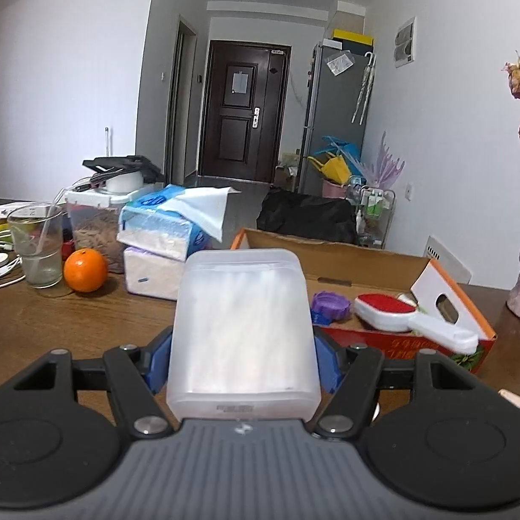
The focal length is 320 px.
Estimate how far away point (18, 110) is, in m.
2.317
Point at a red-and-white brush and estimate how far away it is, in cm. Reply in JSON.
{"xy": [412, 318], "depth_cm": 30.5}
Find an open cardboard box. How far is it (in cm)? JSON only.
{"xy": [374, 265], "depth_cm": 49.0}
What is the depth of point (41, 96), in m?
2.266
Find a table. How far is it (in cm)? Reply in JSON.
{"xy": [34, 324], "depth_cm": 32.3}
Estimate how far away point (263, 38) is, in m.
3.798
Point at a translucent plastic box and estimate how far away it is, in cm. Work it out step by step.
Location: (244, 333)
Edge pixels: (172, 334), (313, 334)
Size in the image = 313 - 172 = 141 px
Physical size ≈ 5.4 cm
Distance from the camera = focal length * physical size / size in the image = 320 * 5.4 / 141 = 12.3 cm
